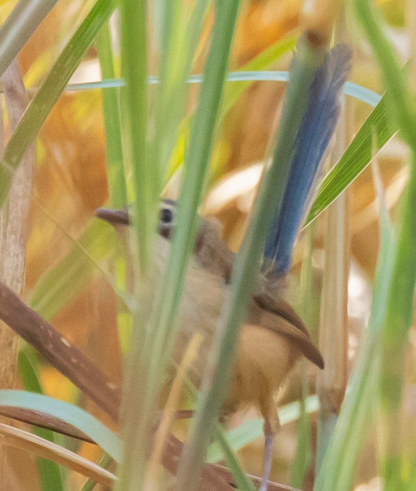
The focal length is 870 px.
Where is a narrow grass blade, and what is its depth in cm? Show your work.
Pixel: (112, 124)
Edges: (103, 25), (118, 208)
Span in pixels = √((118 - 103)² + (208 - 25)²) = 184 px
Real span ≈ 6.0 cm
Depth = focal length · real span / span in pixels = 870 · 6.0 / 184 = 28.4 cm
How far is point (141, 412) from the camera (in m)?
0.208
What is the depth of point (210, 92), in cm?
20.8
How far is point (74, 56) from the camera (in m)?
0.237
